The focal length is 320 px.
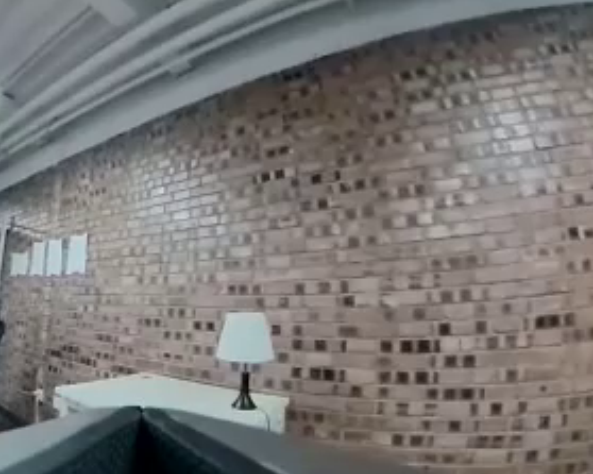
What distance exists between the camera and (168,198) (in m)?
1.687

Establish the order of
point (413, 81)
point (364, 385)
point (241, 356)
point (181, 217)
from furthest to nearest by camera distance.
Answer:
1. point (181, 217)
2. point (413, 81)
3. point (364, 385)
4. point (241, 356)

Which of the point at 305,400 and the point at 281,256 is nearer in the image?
the point at 305,400

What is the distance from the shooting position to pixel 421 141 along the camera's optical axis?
1.411m

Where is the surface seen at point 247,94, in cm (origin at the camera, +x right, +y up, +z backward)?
(-22.1, 76.8, -168.1)

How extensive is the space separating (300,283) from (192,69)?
56.63 inches

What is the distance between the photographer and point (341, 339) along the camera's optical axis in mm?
1339

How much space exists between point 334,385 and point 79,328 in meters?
1.551

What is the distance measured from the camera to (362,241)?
1399mm

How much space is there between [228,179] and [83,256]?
1.129m

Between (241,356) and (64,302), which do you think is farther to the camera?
(64,302)

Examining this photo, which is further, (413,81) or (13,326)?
(13,326)

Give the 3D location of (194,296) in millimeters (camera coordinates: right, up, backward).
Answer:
(-486, -299, -1529)

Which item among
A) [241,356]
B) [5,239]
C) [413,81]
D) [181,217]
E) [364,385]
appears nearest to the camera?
[241,356]

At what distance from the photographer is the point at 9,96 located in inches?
71.59

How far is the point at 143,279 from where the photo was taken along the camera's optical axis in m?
1.624

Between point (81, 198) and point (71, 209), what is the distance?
0.134 meters

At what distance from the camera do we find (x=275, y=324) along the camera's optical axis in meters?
1.409

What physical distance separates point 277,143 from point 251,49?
62.8 cm

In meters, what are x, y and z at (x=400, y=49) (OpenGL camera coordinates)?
(0.543, 0.849, -1.500)

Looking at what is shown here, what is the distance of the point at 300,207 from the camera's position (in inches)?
58.65

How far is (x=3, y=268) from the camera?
6.692 ft

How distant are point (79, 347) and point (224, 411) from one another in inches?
48.63
